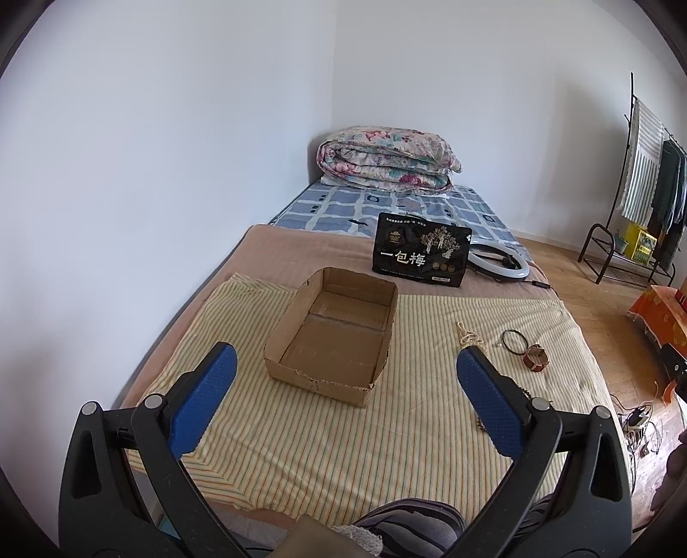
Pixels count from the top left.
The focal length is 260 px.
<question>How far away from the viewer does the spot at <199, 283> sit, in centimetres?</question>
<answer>60.4</answer>
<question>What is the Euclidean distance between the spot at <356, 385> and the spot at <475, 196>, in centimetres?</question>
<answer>153.5</answer>
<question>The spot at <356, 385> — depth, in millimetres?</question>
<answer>412</answer>
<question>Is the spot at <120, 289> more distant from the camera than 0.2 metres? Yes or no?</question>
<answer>Yes</answer>
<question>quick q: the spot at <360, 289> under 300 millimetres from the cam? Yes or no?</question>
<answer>No</answer>
